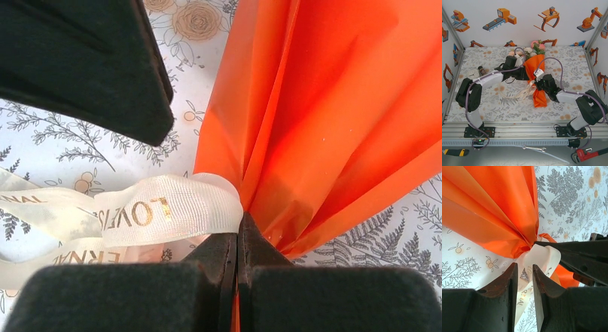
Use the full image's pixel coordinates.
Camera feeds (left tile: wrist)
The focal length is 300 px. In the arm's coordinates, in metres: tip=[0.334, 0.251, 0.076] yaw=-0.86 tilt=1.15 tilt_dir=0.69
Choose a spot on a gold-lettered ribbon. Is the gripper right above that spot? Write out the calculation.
Gold-lettered ribbon: at (165, 212)
Where the gripper would land: (238, 217)
Error right in the image ≈ -0.028 m
Error up in the image ≈ -0.005 m
Image right, in the arm's axes = (cos(yaw), sin(yaw)) = (cos(-0.86), sin(-0.86)) = (0.652, -0.758)
Image up, in the arm's axes = (-sin(yaw), cos(yaw)) = (0.758, 0.652)
Move = error right × image right + error up × image up = -0.028 × (0.652, -0.758) + (-0.005) × (0.758, 0.652) = (-0.022, 0.018) m
Target = tip + move = (0.334, 0.251) + (-0.022, 0.018) = (0.312, 0.269) m
Distance to move = √((-0.022)² + 0.018²) = 0.028 m
Lined up (within 0.02 m)? 0.028 ≥ 0.02, so no
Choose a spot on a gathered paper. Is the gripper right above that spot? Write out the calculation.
Gathered paper: at (354, 114)
Where the gripper would land: (238, 217)
Error right in the image ≈ 0.057 m
Error up in the image ≈ 0.049 m
Image right, in the arm's axes = (cos(yaw), sin(yaw)) = (cos(-0.86), sin(-0.86)) = (0.652, -0.758)
Image up, in the arm's axes = (-sin(yaw), cos(yaw)) = (0.758, 0.652)
Move = error right × image right + error up × image up = 0.057 × (0.652, -0.758) + 0.049 × (0.758, 0.652) = (0.074, -0.011) m
Target = tip + move = (0.334, 0.251) + (0.074, -0.011) = (0.408, 0.240) m
Distance to move = √(0.074² + (-0.011)²) = 0.075 m
Lined up (within 0.02 m)? 0.075 ≥ 0.02, so no
